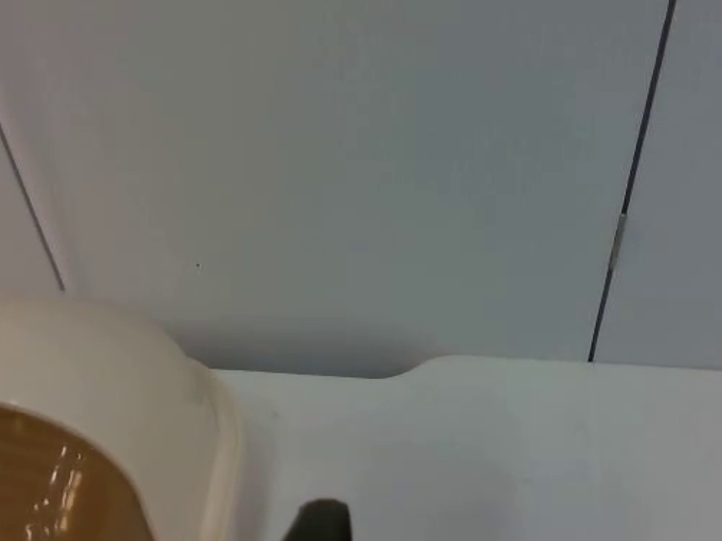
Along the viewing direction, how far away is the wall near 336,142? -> 540 mm.
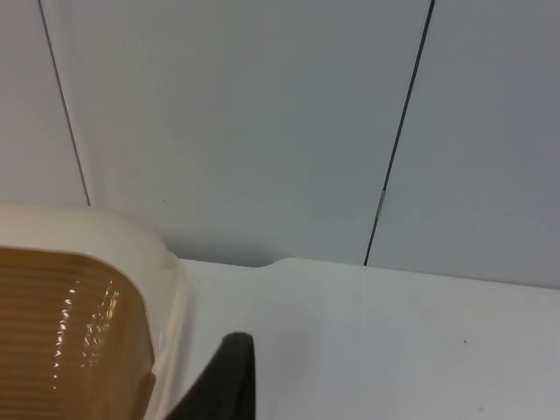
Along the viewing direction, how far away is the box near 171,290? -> 523 mm.
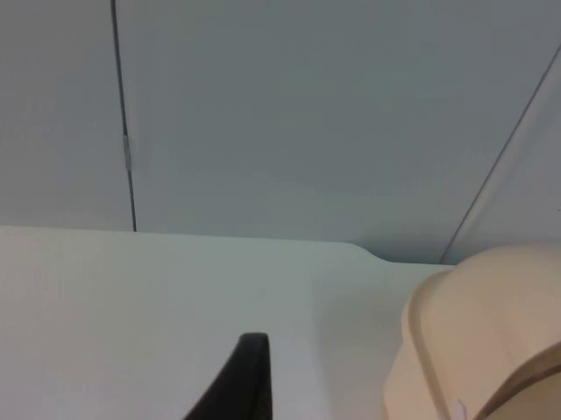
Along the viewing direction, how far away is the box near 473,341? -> 384 mm.
